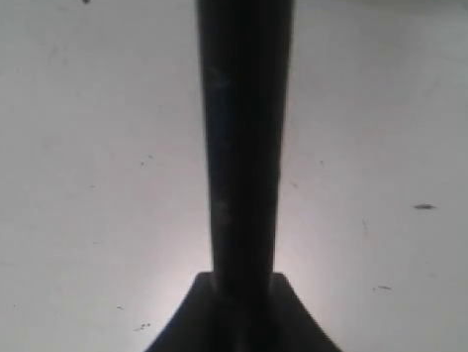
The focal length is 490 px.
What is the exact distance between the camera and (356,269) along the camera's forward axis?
6.10 inches

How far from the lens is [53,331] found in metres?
0.257

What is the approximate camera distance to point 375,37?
0.102m

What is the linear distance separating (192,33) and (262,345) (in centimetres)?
7.0

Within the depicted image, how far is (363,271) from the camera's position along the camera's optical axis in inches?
6.09

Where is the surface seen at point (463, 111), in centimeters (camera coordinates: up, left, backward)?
(1.4, -5.0, -10.8)

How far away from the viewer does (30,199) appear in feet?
0.583

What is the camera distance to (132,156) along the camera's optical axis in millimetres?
147

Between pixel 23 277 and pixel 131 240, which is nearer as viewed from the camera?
pixel 131 240

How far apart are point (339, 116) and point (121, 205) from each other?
0.273 ft

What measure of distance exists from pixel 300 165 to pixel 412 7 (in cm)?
4.9

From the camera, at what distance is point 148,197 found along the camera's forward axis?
0.158 metres

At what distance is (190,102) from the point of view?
127 mm

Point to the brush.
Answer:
(244, 122)

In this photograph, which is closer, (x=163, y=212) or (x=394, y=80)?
(x=394, y=80)

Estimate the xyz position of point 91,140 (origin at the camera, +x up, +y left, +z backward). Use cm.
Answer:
(1.1, 4.3, -14.7)

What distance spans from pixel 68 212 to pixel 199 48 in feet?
0.299

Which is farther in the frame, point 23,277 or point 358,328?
point 23,277
